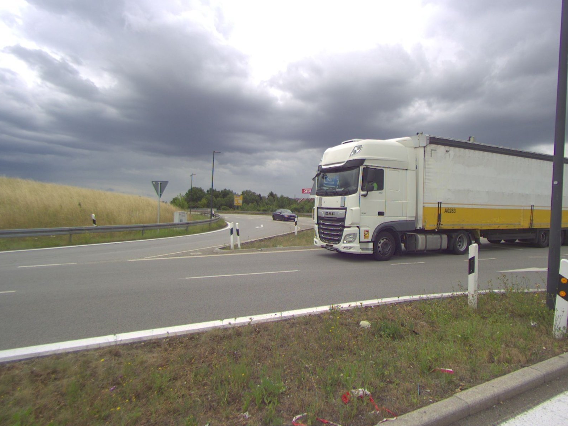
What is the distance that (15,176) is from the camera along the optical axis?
3512 centimetres

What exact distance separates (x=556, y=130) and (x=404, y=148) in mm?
6480

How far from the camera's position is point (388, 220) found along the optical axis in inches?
444

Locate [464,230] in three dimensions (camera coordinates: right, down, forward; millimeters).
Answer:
(6797, 645, 13018)

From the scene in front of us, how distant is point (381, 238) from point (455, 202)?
368 cm

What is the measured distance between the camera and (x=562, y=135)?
4794 mm

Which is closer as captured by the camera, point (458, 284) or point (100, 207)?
point (458, 284)

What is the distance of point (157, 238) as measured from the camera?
17786 mm

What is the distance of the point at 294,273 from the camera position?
8.20m

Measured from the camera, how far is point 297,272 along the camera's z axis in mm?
8470

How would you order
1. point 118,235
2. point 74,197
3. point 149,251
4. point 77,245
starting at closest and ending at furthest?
point 149,251
point 77,245
point 118,235
point 74,197

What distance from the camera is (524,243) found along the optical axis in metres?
15.9

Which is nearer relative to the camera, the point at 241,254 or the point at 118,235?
the point at 241,254

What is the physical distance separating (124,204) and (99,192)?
7.38 metres

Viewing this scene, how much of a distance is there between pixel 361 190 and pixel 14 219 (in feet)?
59.9

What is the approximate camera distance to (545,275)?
16.8 feet

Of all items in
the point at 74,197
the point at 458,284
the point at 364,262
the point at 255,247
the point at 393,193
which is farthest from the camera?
the point at 74,197

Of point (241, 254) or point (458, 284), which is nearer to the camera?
point (458, 284)

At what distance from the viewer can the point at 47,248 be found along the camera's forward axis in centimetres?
1345

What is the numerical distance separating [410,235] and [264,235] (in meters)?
7.41

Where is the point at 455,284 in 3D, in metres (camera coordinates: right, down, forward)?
(3.58, 1.43, 7.20)

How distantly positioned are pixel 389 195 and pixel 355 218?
4.41ft

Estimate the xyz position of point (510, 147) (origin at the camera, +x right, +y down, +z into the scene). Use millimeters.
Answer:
(9236, -2554, 14083)
